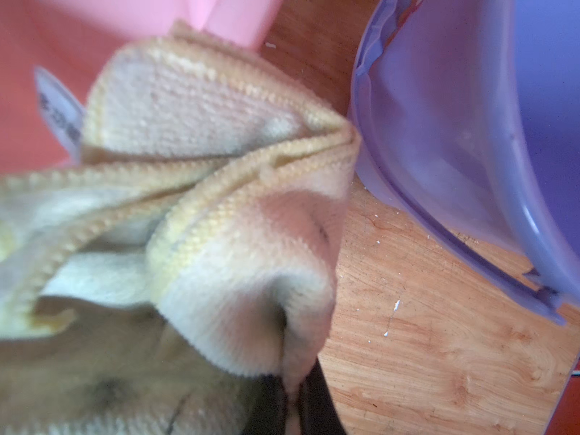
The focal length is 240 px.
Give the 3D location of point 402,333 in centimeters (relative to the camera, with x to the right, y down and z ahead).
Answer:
(13.3, 12.7, 28.6)

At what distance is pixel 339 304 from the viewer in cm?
26.6

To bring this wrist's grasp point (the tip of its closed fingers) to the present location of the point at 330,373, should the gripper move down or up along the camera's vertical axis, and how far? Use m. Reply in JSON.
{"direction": "down", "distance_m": 0.116}

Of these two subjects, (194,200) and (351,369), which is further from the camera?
(351,369)

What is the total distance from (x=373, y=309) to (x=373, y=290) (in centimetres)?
2.1

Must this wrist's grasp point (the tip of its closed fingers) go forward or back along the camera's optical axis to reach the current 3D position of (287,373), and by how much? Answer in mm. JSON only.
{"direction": "back", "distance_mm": 26}

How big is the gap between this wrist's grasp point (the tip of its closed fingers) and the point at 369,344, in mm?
223

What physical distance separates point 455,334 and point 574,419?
0.27 metres

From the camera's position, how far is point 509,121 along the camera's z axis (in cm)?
6.5

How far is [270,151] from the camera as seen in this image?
6.3 centimetres

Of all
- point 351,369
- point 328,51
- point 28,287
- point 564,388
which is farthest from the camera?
point 564,388

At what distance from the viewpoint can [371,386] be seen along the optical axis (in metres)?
0.29

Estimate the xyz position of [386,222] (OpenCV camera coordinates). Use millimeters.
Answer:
(106, 5, 265)

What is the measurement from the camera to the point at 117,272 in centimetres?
6.6

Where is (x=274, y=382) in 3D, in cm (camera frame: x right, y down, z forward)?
(-0.4, 4.4, 7.1)

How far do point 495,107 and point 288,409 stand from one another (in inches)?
3.81

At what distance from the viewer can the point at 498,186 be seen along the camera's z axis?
0.07 m

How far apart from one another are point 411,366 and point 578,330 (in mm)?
252

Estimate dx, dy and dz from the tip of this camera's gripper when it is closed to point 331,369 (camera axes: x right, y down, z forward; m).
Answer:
(0.045, 0.112, 0.182)

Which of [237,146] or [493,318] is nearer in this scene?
[237,146]

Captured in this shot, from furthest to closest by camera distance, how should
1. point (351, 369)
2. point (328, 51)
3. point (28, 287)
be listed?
1. point (351, 369)
2. point (328, 51)
3. point (28, 287)

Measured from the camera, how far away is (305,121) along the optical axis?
66 millimetres

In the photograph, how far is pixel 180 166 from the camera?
6.1cm

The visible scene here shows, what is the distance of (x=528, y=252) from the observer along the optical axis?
0.08m

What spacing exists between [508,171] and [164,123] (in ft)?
0.31

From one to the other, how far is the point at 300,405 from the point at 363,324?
23.2cm

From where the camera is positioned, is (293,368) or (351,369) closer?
(293,368)
